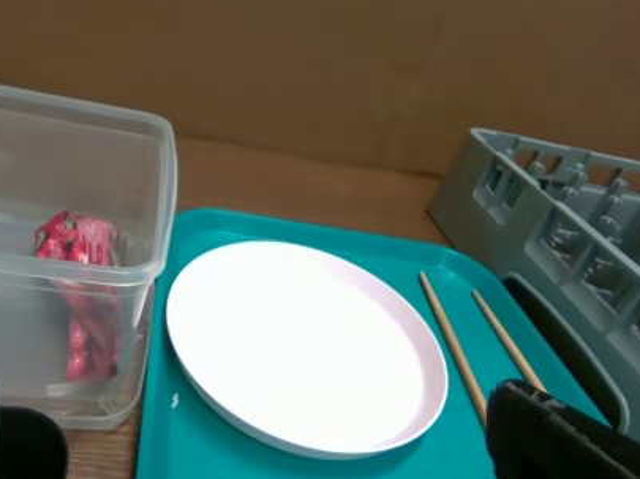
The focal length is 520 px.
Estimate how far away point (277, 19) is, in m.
0.554
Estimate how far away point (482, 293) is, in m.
0.454
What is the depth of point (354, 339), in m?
0.361
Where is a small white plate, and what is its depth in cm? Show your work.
Position in the image: (308, 348)
Edges: (170, 290), (438, 412)
Size in the image = √((438 - 170)² + (412 - 290)²) = 294 px
Actual size ≈ 18.1 cm
Depth = focal length × actual size / size in the image = 520 × 18.1 / 294 = 32.0 cm
